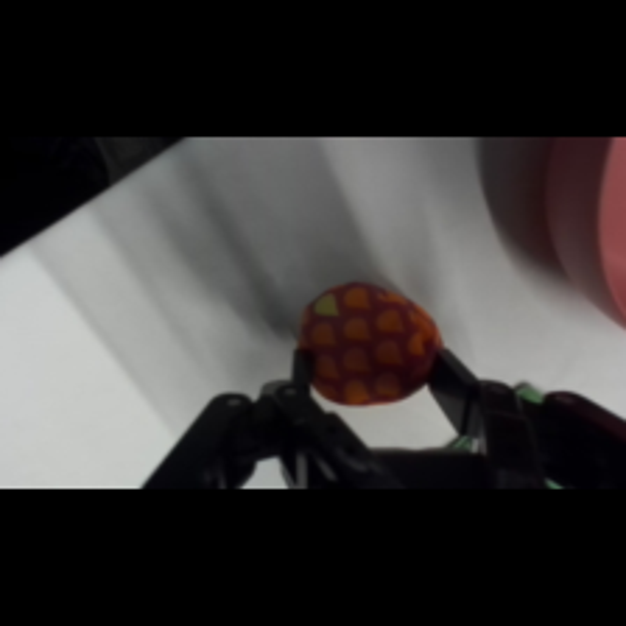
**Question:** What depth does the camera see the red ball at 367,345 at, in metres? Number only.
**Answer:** 0.144

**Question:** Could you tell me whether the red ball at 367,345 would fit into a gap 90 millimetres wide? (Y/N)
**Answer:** Y

